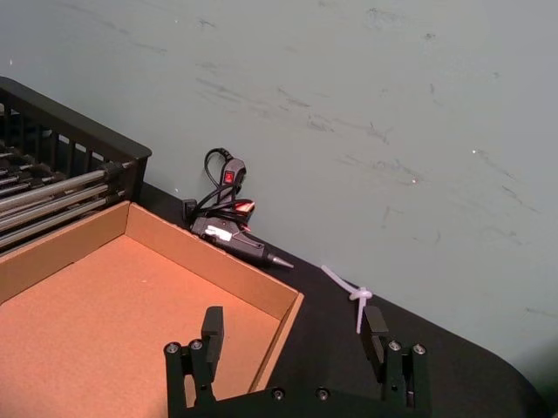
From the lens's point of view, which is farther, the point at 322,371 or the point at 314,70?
the point at 314,70

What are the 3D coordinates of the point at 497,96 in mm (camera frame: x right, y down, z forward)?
(199, -109, 313)

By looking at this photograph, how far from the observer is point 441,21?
0.306 metres

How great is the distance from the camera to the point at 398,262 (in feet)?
1.327

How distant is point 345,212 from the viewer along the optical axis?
1.317 feet

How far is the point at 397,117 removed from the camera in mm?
347

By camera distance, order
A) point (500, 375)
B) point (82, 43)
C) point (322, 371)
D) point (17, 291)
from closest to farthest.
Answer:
point (17, 291), point (322, 371), point (500, 375), point (82, 43)

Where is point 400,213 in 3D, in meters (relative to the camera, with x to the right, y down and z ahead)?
(0.133, 0.000, 0.382)

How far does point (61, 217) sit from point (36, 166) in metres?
0.148

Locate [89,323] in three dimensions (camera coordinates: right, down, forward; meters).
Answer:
(-0.147, 0.084, 0.261)

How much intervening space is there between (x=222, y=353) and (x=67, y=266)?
0.517 feet

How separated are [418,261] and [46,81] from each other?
1.791 feet

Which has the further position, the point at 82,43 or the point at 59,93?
the point at 59,93

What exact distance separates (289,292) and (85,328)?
17.0 centimetres

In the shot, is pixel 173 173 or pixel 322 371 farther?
pixel 173 173

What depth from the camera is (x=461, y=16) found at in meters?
0.300

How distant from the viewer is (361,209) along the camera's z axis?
1.294 feet

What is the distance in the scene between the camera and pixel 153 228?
348mm

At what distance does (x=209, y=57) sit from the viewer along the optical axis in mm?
387

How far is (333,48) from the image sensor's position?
1.125ft

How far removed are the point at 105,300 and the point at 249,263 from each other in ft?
0.522

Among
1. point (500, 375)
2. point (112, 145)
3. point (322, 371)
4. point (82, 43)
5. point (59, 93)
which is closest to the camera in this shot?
point (322, 371)

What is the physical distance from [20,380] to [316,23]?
377mm
